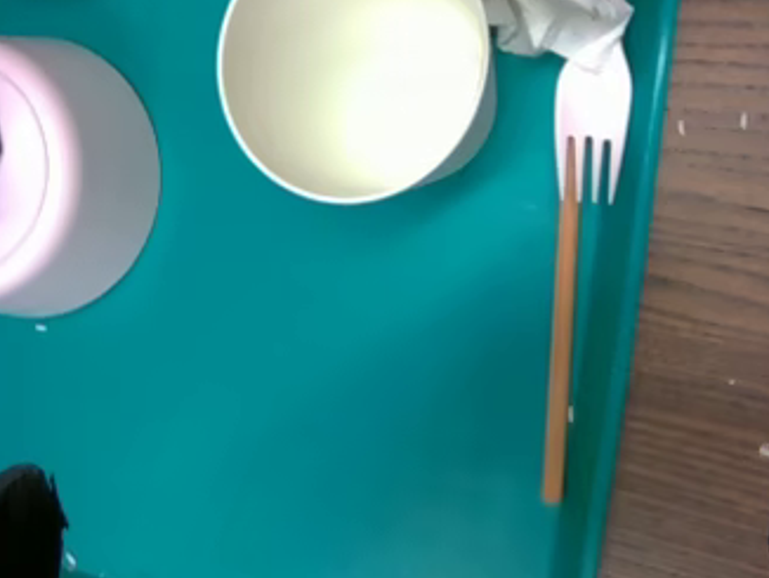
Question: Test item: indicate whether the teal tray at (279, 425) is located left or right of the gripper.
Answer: left

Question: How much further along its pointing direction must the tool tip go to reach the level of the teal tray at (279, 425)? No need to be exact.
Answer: 7 inches

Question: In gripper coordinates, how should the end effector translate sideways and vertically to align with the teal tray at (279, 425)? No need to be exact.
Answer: 2 inches left; 5 inches down

